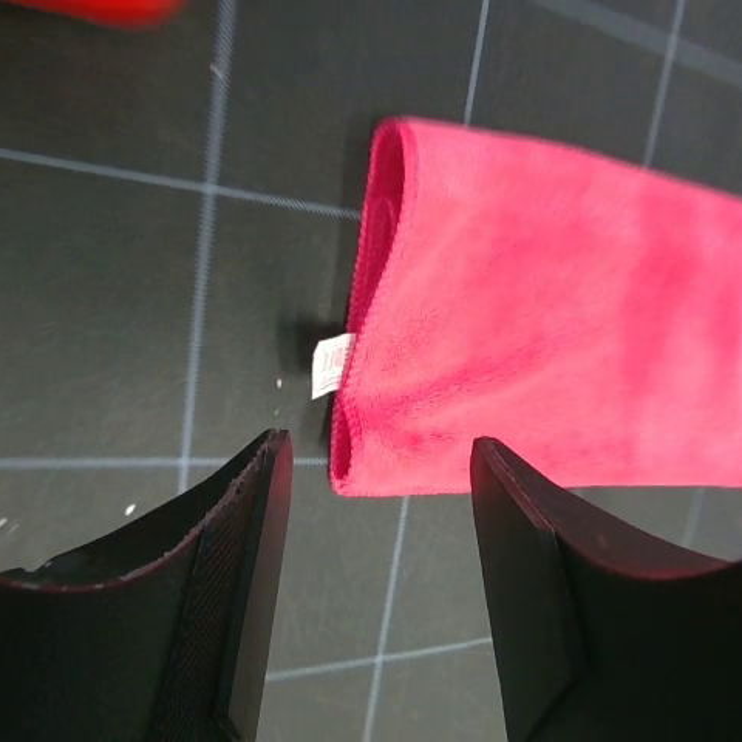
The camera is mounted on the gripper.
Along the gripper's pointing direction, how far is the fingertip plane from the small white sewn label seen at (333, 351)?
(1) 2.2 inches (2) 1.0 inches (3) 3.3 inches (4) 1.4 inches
3
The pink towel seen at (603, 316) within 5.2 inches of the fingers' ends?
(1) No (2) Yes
1
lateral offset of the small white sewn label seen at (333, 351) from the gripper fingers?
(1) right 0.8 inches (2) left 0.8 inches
2
